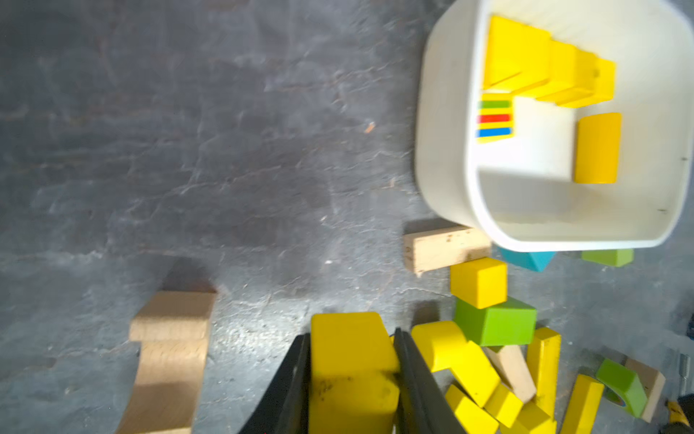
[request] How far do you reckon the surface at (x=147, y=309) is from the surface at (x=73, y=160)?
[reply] ~7.3 cm
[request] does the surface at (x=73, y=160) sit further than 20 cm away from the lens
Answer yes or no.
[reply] no
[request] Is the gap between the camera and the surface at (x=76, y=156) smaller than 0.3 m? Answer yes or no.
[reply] yes
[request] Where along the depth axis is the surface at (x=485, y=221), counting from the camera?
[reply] ~12.3 cm
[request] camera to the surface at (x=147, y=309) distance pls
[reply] ~11.0 cm
